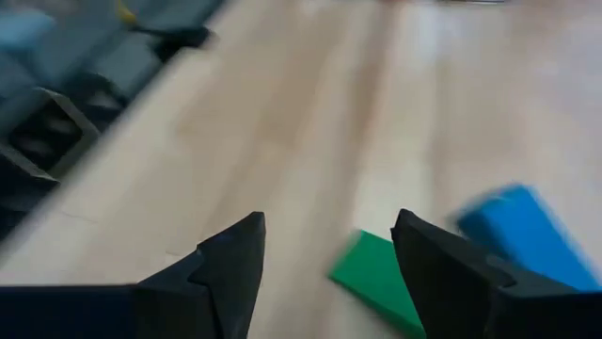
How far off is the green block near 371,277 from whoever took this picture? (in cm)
13.9

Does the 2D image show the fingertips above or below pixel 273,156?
below

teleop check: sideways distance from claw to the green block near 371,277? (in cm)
2.1 right

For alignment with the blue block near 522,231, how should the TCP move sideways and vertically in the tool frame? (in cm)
8.6 right; 1.6 down

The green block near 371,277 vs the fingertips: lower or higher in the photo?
lower

